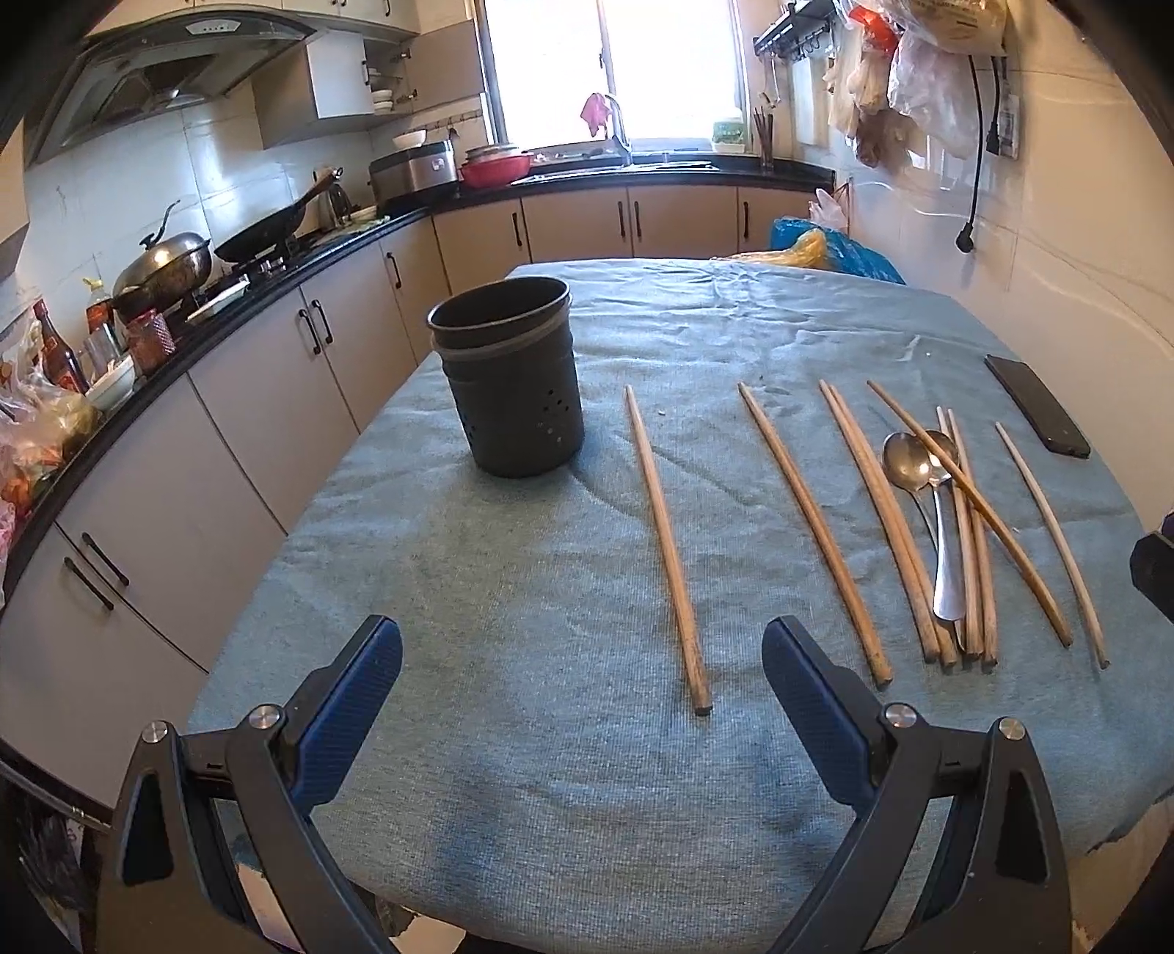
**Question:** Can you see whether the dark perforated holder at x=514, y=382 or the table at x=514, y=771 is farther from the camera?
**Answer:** I think the dark perforated holder.

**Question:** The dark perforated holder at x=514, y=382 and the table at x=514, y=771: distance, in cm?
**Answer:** I'd say 18.3 centimetres.

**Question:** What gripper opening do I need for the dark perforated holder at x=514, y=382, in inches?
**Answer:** About 2.8 inches across.

